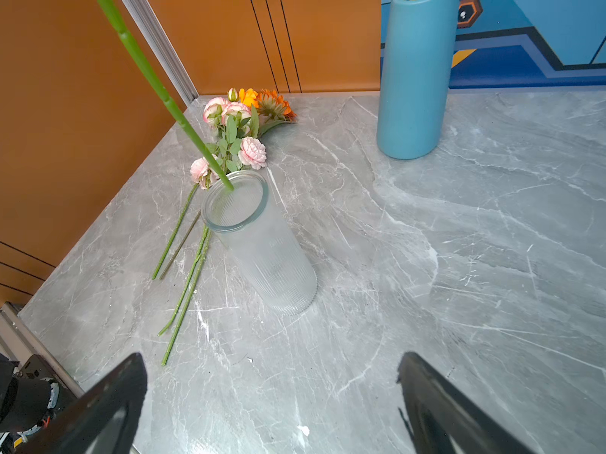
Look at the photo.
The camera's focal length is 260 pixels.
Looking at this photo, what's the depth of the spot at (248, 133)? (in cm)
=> 54.0 cm
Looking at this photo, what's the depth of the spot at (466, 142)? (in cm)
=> 45.8 cm
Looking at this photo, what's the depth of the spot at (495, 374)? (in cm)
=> 29.6 cm
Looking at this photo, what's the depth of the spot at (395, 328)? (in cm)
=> 33.5 cm
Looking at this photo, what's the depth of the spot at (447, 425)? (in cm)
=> 7.7 cm
